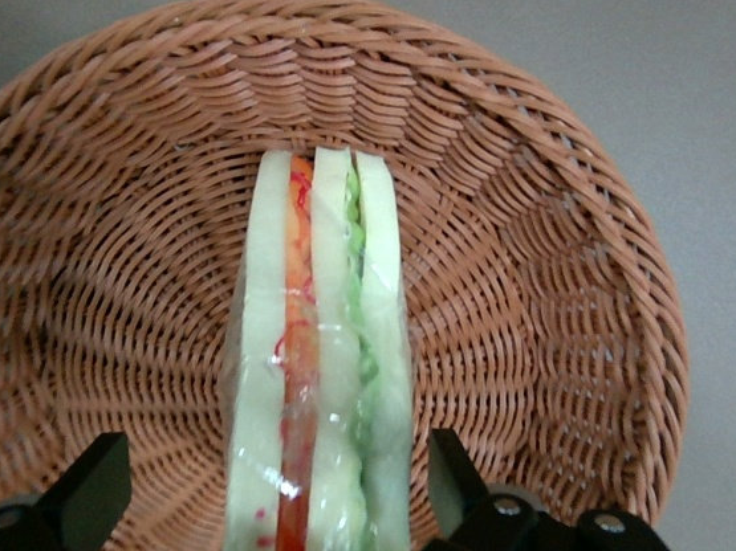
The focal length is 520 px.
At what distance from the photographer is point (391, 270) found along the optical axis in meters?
0.165

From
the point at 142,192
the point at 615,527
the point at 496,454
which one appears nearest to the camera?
the point at 615,527

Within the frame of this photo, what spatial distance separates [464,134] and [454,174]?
19 mm

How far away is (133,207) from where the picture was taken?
0.677 ft

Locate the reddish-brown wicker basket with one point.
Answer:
(84,252)

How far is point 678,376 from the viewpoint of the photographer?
0.603 feet

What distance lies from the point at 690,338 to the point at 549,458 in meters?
0.090

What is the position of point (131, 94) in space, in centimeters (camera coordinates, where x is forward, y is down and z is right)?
(17.2, -6.2, -8.1)

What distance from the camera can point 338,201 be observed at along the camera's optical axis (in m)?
0.173

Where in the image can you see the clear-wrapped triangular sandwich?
[318, 386]

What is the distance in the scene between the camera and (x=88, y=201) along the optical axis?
0.665 feet

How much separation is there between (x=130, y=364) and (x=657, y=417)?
0.686 ft

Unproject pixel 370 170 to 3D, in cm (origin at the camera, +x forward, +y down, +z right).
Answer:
(18.4, -3.8, 0.1)

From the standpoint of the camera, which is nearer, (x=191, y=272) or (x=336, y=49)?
(x=336, y=49)

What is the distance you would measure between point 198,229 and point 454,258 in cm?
10.7

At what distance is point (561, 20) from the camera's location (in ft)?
0.701

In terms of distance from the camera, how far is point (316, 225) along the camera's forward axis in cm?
16.7

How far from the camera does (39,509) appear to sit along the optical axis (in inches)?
4.22
